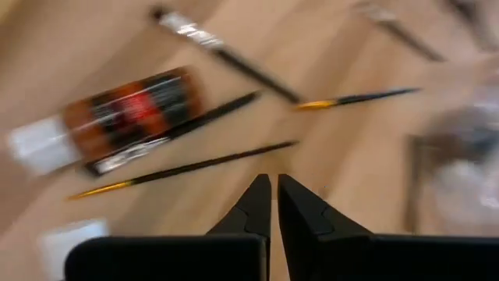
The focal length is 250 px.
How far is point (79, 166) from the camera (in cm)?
15.2
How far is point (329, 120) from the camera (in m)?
0.233
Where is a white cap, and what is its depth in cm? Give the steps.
Pixel: (44, 149)
Endpoints: (33, 123), (52, 170)
Apparent span = sqrt((52 - 33)^2 + (170 - 123)^2) = 51 px
Actual span: about 2.5 cm
Distance = focal length * actual span / apparent span = 250 * 2.5 / 51 = 12.3 cm
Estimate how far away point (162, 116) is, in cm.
14.5
